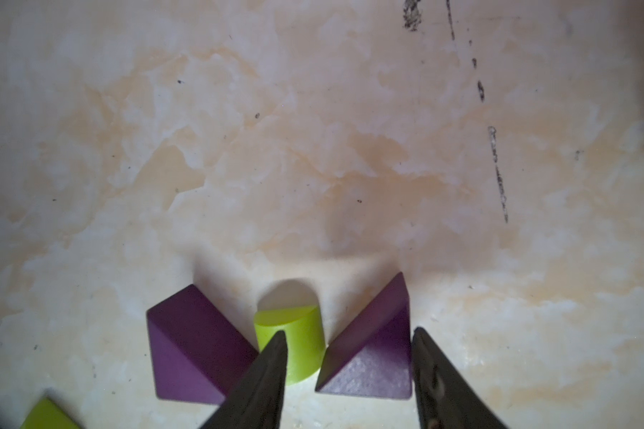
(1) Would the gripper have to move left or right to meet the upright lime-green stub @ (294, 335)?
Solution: left
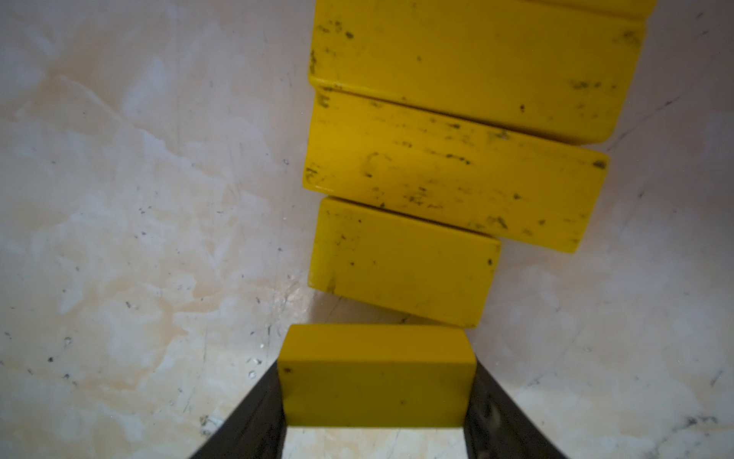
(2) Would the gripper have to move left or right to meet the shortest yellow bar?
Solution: right
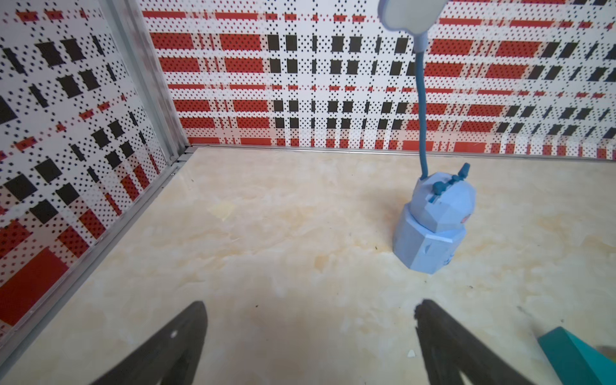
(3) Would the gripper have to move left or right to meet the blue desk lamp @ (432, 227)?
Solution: right
